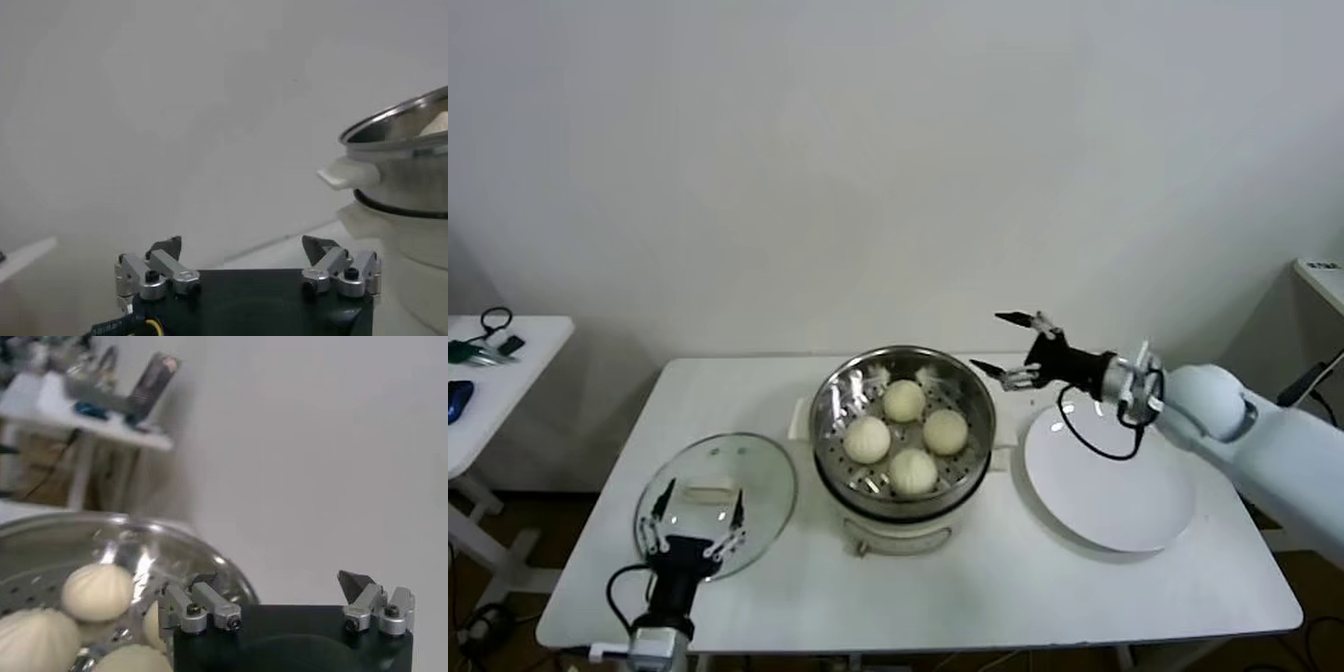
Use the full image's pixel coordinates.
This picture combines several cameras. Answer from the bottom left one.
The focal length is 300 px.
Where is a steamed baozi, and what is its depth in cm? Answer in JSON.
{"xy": [98, 591], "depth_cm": 32.8}
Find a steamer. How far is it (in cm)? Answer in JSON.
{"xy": [201, 565], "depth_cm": 43.7}
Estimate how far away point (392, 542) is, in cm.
44.8
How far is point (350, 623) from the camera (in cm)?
14.7
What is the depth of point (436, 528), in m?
0.40
